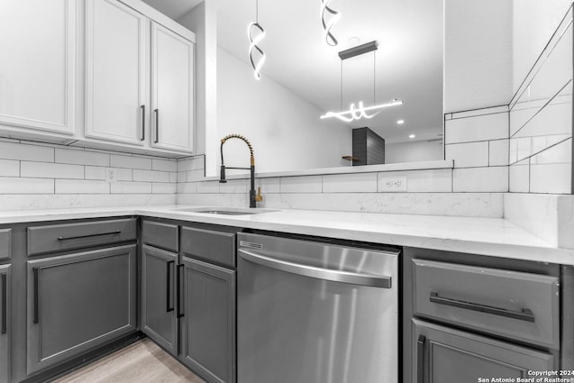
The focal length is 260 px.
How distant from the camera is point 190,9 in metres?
2.39

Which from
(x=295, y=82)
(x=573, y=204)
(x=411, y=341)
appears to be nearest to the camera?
(x=573, y=204)

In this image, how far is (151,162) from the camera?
236 centimetres

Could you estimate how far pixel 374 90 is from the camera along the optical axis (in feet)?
14.8

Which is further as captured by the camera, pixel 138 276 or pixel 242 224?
pixel 138 276

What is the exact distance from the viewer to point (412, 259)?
70 centimetres

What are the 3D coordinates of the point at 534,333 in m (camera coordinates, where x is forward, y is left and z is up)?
(0.55, -0.53, -0.31)

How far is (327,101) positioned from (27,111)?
436 centimetres

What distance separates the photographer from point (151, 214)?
1.56 meters

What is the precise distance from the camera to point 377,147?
752cm

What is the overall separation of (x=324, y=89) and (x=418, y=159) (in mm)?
5880

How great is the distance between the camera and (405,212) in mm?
1318

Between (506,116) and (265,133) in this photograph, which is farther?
(265,133)

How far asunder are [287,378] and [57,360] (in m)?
1.30

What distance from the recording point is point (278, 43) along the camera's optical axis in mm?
2965

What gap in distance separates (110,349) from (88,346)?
162mm

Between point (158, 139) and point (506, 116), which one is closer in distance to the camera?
point (506, 116)

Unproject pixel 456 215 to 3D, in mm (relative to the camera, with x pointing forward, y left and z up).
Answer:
(1197, -795, -114)

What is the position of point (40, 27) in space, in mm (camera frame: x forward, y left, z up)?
(1491, 1438, 955)

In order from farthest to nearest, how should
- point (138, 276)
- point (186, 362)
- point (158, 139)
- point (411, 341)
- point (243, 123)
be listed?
point (243, 123) → point (158, 139) → point (138, 276) → point (186, 362) → point (411, 341)

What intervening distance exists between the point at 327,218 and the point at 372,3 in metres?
2.33

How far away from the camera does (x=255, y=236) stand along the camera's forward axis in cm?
106

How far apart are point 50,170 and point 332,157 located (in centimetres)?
509
